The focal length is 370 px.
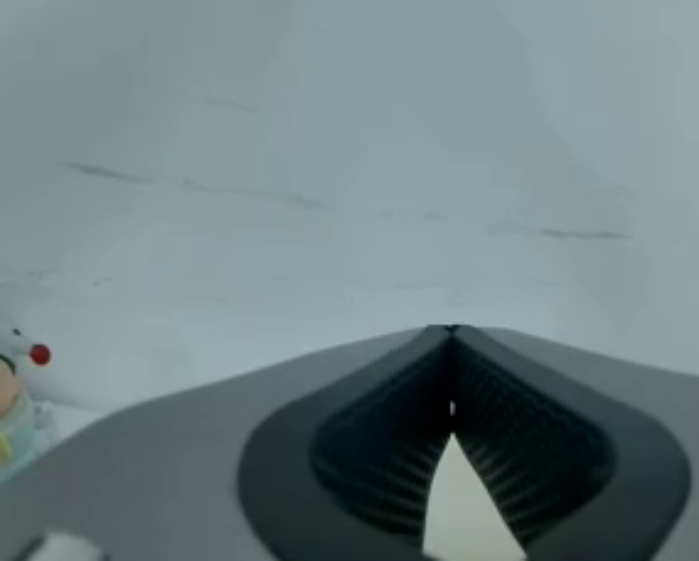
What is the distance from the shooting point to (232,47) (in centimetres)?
40.2

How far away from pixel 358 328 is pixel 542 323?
0.379 meters

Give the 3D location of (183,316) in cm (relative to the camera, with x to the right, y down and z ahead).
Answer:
(-21.2, 5.3, 50.1)

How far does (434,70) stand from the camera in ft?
1.565

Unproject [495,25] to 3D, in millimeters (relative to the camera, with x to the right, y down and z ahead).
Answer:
(231, -411, 475)

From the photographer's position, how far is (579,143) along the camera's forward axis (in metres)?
0.604

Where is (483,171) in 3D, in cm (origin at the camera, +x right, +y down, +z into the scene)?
(21.5, -17.0, 55.6)

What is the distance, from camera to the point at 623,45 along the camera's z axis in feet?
1.846

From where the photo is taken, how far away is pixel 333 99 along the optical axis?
0.457 meters

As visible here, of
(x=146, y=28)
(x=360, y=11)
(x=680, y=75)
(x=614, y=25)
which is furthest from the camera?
(x=680, y=75)

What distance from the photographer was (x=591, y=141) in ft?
2.006

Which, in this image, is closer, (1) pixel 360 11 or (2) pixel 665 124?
(1) pixel 360 11

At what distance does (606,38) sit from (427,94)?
493 millimetres

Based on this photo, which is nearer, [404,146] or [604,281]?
[404,146]

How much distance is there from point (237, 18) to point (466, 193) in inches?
16.53

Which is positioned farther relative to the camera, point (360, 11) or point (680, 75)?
point (680, 75)

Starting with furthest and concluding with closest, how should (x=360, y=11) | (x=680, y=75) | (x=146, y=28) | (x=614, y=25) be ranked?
(x=680, y=75) > (x=614, y=25) > (x=360, y=11) > (x=146, y=28)

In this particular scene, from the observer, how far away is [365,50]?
44.2 cm

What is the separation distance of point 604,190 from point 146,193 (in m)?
0.825

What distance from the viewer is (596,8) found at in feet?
1.683

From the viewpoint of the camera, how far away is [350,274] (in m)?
0.546

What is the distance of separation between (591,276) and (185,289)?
75.2 cm

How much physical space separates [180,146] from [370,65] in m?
0.269
